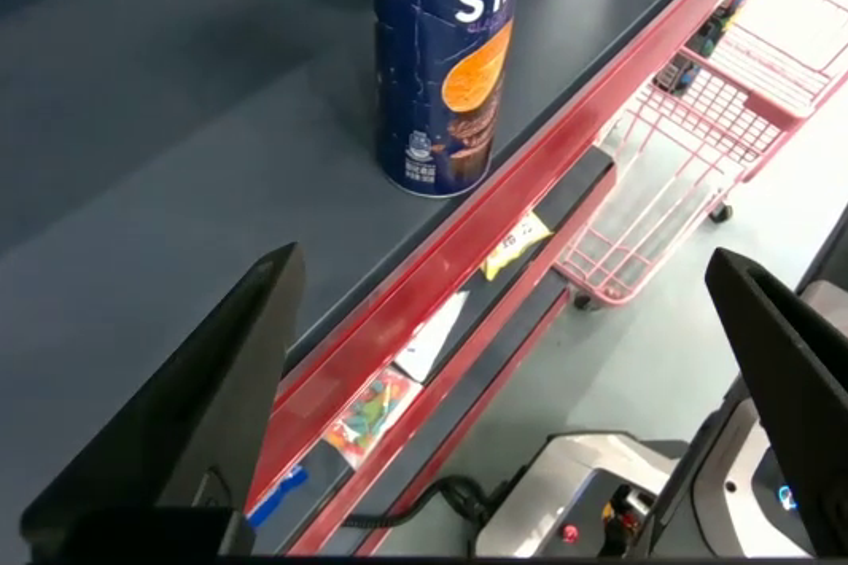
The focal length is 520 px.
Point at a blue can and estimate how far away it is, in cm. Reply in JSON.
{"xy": [444, 31], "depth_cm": 20.4}
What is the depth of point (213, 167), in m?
0.291
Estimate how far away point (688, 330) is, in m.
1.402
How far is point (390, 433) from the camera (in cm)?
64.5
